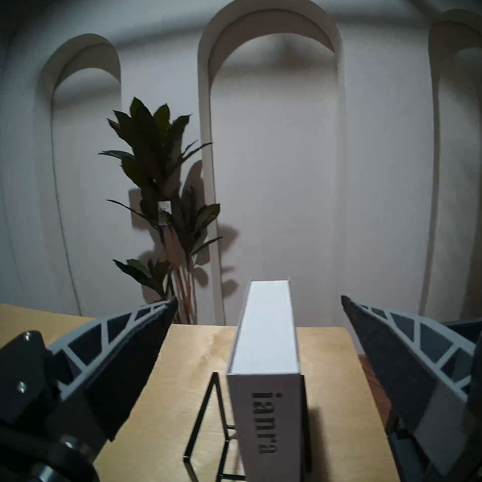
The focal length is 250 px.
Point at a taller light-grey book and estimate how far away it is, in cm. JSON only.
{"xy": [264, 376], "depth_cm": 14.4}
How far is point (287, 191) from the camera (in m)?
1.56
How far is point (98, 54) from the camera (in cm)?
146.3
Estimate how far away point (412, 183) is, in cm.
129.8
